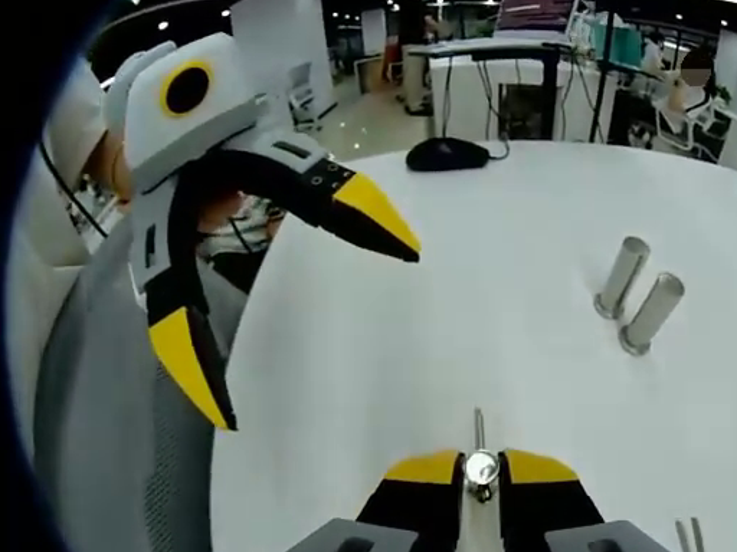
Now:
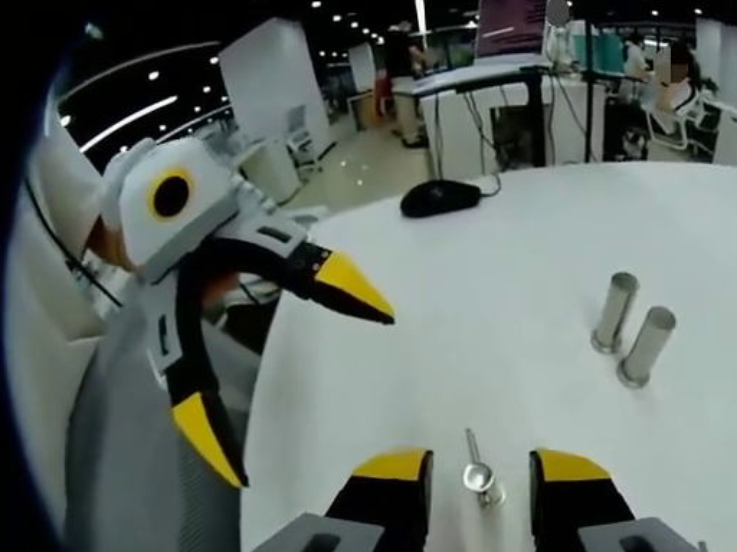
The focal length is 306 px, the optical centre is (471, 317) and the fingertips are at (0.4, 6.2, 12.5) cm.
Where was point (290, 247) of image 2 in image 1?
[308, 163]
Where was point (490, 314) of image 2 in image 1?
[493, 269]
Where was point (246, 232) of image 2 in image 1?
[261, 145]
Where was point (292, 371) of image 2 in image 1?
[281, 314]
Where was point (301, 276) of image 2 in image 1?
[316, 197]
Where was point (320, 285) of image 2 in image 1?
[337, 206]
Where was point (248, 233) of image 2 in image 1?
[262, 146]
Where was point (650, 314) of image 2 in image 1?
[659, 280]
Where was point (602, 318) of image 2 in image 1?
[608, 282]
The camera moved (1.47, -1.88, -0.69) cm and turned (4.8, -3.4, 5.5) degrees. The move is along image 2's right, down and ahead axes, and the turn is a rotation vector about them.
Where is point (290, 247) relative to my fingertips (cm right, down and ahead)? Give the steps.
In image 1: (308, 163)
Lens distortion: too large to triangulate
Depth ≈ 14.3 cm
Right of the camera ≈ -10.0 cm
Down from the camera ≈ -3.8 cm
From the fingertips = (right, down, depth) − fingertips = (-10.0, -3.8, 14.3) − (0.4, 6.2, 12.5) = (-10.4, -10.0, 1.8) cm
Would the fingertips close on that exact spot? no
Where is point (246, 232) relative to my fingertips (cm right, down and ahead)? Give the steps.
In image 1: (261, 145)
Lens distortion: too large to triangulate
Depth ≈ 13.8 cm
Right of the camera ≈ -13.2 cm
Down from the camera ≈ -5.0 cm
From the fingertips = (right, down, depth) − fingertips = (-13.2, -5.0, 13.8) − (0.4, 6.2, 12.5) = (-13.6, -11.2, 1.3) cm
Would the fingertips close on that exact spot? no
